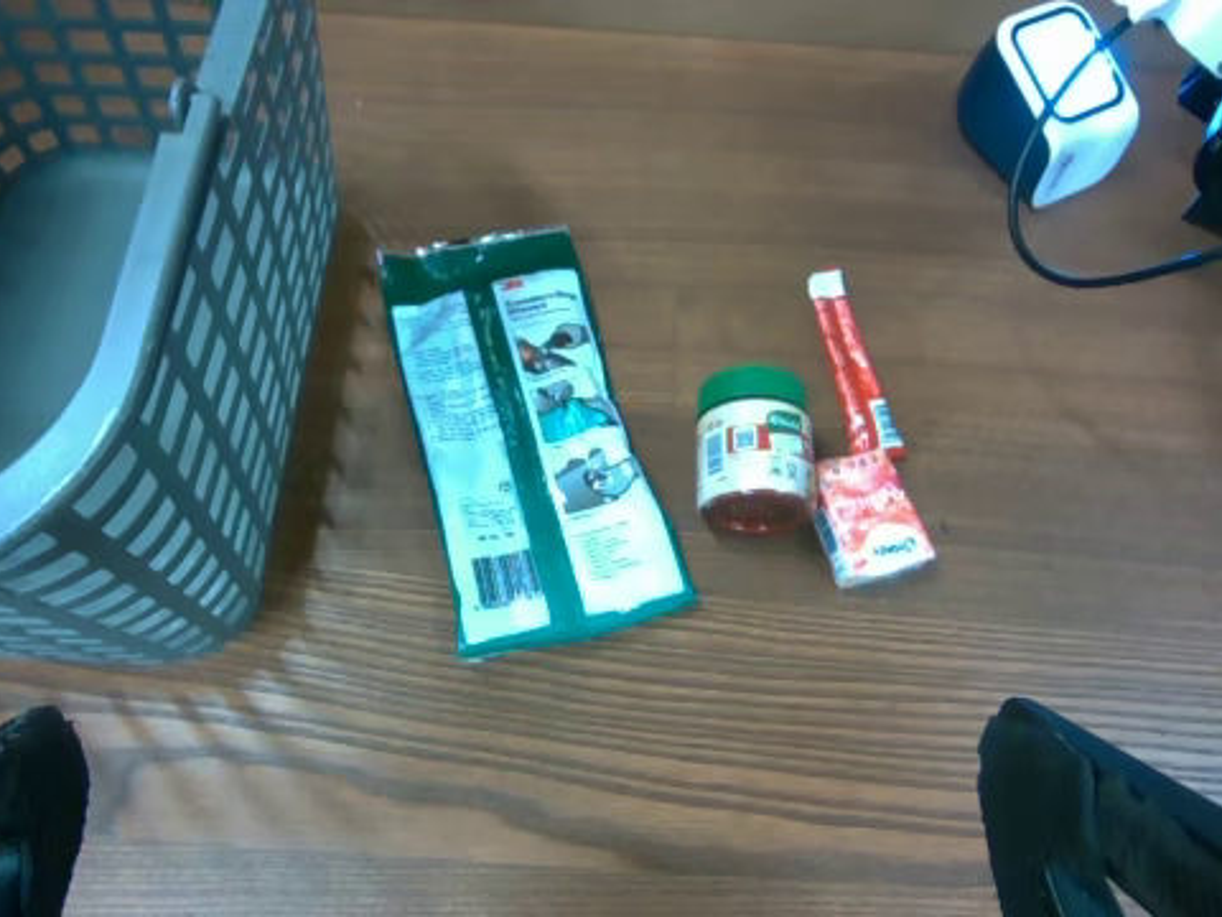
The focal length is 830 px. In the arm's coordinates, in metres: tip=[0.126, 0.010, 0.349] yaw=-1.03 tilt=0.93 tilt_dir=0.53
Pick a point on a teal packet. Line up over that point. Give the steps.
Teal packet: pixel (558, 536)
Where the gripper would land: (530, 851)
Gap right in the picture: about 0.013 m
Gap up in the picture: about 0.169 m
Picture right, in the arm's axes = (cos(yaw), sin(yaw)) = (cos(-1.03), sin(-1.03)) = (0.515, -0.857)
Picture up, in the arm's axes = (-sin(yaw), cos(yaw)) = (0.857, 0.515)
Move = gap right * picture right + gap up * picture up = 0.013 * (0.515, -0.857) + 0.169 * (0.857, 0.515) = (0.152, 0.076) m
Target = tip + move = (0.126, 0.010) + (0.152, 0.076) = (0.278, 0.086) m
Distance to move = sqrt(0.152^2 + 0.076^2) = 0.170 m
Lined up before moving (within 0.02 m)? 0.170 >= 0.02, so no
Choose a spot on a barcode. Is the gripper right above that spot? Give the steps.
Barcode: pixel (507, 576)
Where the gripper would land: (530, 851)
Gap right in the picture: about -0.017 m
Gap up in the picture: about 0.143 m
Picture right, in the arm's axes = (cos(yaw), sin(yaw)) = (cos(-1.03), sin(-1.03)) = (0.515, -0.857)
Picture up, in the arm's axes = (-sin(yaw), cos(yaw)) = (0.857, 0.515)
Move = gap right * picture right + gap up * picture up = -0.017 * (0.515, -0.857) + 0.143 * (0.857, 0.515) = (0.114, 0.088) m
Target = tip + move = (0.126, 0.010) + (0.114, 0.088) = (0.240, 0.098) m
Distance to move = sqrt(0.114^2 + 0.088^2) = 0.144 m
Lined up (within 0.02 m)? 0.144 >= 0.02, so no
